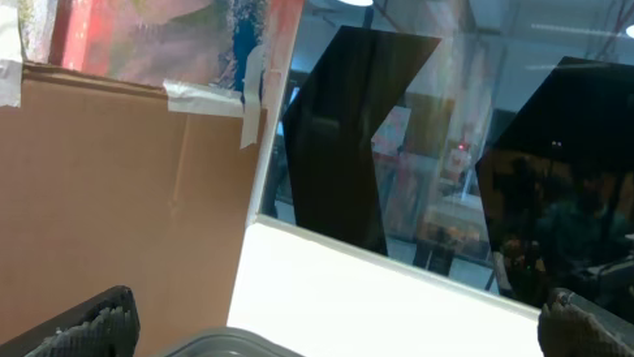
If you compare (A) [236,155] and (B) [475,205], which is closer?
(B) [475,205]

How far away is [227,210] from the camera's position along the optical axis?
33.04 inches

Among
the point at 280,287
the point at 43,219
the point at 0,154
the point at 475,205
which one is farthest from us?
the point at 280,287

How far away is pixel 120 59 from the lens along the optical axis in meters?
0.553

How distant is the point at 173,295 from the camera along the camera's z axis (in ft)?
2.511

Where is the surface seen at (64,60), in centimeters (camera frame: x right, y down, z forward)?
(-29.1, -13.6, 49.2)

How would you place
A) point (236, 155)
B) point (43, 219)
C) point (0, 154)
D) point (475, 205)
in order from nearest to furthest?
point (0, 154) → point (43, 219) → point (475, 205) → point (236, 155)

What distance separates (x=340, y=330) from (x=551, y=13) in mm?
689

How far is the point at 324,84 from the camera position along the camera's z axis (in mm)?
880

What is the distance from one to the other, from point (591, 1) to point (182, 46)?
2.171 ft

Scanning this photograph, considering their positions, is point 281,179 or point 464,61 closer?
point 464,61

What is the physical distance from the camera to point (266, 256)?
2.982ft

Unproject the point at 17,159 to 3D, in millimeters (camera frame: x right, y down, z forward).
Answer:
(-326, -21, 472)

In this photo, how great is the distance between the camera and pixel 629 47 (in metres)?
0.640

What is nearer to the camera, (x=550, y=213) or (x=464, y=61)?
(x=550, y=213)

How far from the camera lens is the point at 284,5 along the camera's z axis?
83.0 centimetres

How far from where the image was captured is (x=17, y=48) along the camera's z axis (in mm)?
445

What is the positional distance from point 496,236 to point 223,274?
53.7 cm

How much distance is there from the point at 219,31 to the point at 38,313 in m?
0.475

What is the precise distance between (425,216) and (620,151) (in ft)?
1.100

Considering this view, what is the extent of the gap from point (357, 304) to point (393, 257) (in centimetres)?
11.3

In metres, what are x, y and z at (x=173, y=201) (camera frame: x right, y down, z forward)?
(-0.233, 0.037, 0.702)

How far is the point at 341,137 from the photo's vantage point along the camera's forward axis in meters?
0.866
